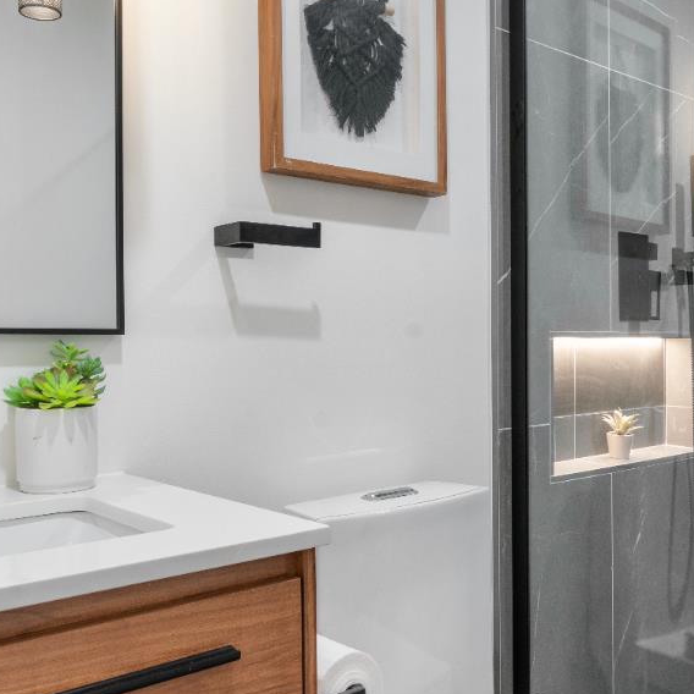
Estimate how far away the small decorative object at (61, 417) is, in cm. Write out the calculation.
Edge pixels: (55, 342), (54, 494)
Real size ≈ 19.0 cm
Apparent size = √((55 − 54)² + (494 − 342)²) = 152 px
Focal length ≈ 810 px
Depth = focal length × real size / apparent size = 810 × 19.0 / 152 = 101.2 cm
